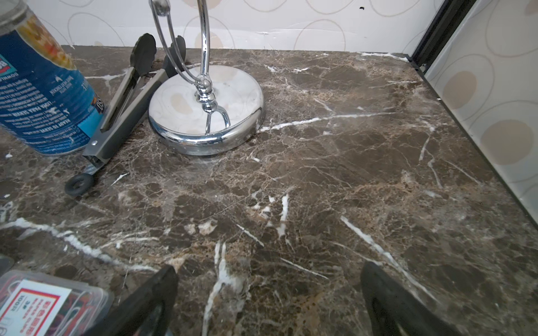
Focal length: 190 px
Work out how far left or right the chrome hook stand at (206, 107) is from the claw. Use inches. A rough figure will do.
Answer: 3 in to the left.
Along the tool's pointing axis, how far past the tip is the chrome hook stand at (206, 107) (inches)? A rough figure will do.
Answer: 7 in ahead.
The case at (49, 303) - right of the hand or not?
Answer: no
